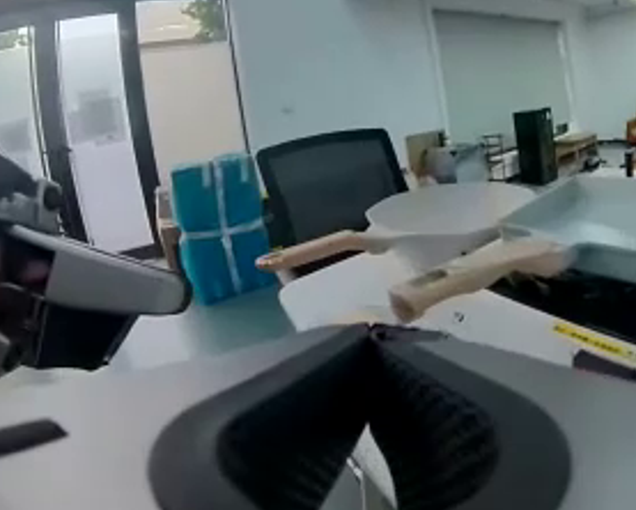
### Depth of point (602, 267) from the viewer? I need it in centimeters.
25.0 centimeters

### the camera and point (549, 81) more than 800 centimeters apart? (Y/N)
N

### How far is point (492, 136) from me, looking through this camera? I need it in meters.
4.100 meters

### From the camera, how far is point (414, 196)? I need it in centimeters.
72.5 centimeters

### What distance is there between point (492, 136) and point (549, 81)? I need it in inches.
72.8 inches

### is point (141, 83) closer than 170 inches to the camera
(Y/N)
Y

